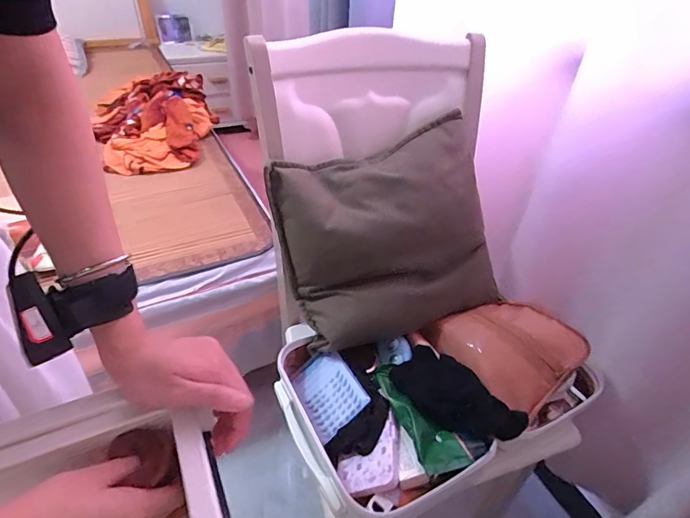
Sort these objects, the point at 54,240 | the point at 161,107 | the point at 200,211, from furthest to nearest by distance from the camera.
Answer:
1. the point at 161,107
2. the point at 200,211
3. the point at 54,240

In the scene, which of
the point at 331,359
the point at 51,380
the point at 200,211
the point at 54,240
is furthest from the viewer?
the point at 200,211

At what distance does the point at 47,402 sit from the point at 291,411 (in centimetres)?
31.0

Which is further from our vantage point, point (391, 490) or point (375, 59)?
point (375, 59)

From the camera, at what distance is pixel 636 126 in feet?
1.435

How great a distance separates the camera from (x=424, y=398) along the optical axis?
25.81 inches

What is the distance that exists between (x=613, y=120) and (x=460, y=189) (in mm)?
237

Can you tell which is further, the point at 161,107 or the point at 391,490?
the point at 161,107

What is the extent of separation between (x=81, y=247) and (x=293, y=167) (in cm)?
37.7

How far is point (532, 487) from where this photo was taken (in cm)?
97.1

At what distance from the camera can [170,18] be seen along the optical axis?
237.0cm

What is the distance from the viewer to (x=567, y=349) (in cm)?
62.9

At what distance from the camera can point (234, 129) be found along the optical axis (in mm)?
2366

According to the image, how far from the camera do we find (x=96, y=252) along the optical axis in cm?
33.2

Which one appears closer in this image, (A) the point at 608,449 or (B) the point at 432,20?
(A) the point at 608,449

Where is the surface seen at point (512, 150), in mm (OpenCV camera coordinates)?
(330, -215, 835)

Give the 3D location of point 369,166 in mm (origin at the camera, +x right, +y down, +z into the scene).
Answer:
(41, -154, 701)

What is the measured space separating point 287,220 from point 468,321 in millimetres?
339

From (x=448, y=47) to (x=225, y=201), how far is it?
0.672 meters

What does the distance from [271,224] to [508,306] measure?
58.1cm

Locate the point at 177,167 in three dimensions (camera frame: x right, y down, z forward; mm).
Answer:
(-489, -267, 1233)

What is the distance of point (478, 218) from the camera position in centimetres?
72.3

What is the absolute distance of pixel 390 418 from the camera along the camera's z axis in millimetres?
600
